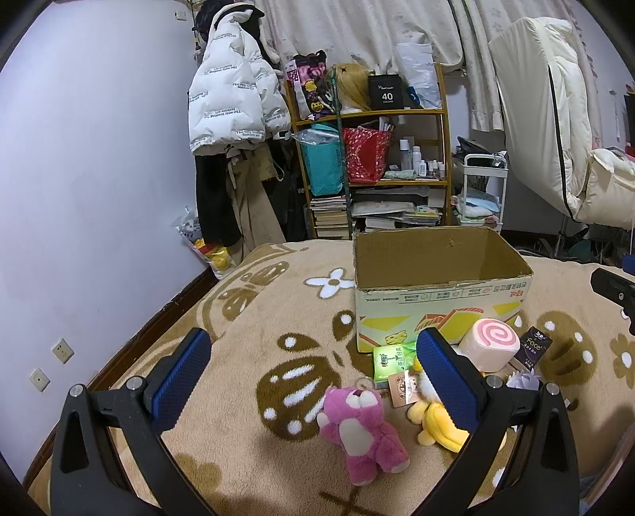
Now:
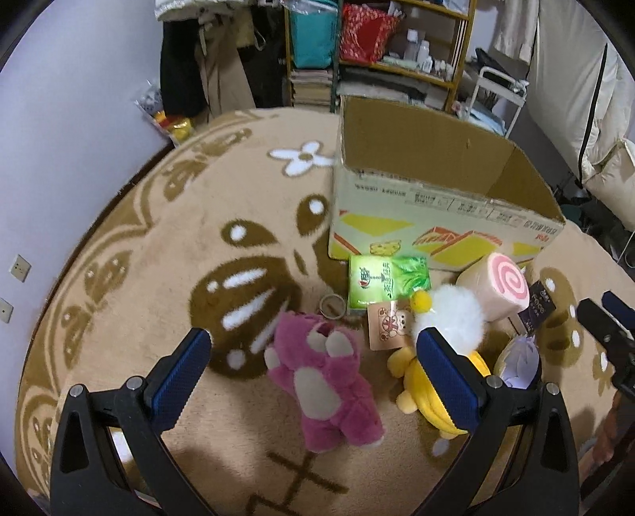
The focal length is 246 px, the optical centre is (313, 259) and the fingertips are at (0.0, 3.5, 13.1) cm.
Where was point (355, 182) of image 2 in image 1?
[365, 297]
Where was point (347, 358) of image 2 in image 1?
[374, 406]
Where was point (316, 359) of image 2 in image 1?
[353, 411]
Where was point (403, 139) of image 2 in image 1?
[401, 256]
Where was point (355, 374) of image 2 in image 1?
[381, 417]
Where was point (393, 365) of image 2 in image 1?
[411, 414]
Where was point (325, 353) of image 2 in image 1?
[359, 406]
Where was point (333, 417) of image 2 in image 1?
[369, 451]
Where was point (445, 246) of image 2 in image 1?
[439, 326]
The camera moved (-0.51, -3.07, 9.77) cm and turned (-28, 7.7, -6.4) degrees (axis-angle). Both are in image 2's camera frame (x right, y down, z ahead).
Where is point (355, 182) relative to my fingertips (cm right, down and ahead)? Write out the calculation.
Same point in image 1: (365, 297)
Lens distortion: small
With the camera's turn undone = (365, 297) rotated by (28, -7.7, 6.4) degrees = (334, 178)
Parallax in x = 334 − 355 = -21 px
Pixels from centre = 334 − 313 = 21 px
Depth = (focal length × move right − pixels from centre × move ahead) ÷ parallax = (246 × (-0.51) − 21 × 9.77) ÷ (-21) = (-125.46 − 205.17) ÷ (-21) = -330.63 ÷ (-21) = 15.7 cm
Right of the camera ≈ 2.8 cm
Down from the camera ≈ -5.1 cm
From the fingertips = (right, down, depth) − fingertips = (2.8, -5.1, 15.7) − (0.0, 3.5, 13.1) = (2.8, -8.6, 2.6) cm
Is that point where the fingertips would close? no
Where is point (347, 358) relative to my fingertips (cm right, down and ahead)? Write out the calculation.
Same point in image 1: (374, 406)
Lens distortion: too large to triangulate
Depth by eye ≈ 15.0 cm
Right of the camera ≈ 2.2 cm
Down from the camera ≈ 6.5 cm
From the fingertips = (right, down, depth) − fingertips = (2.2, 6.5, 15.0) − (0.0, 3.5, 13.1) = (2.2, 3.0, 1.9) cm
Is that point where the fingertips would close? no
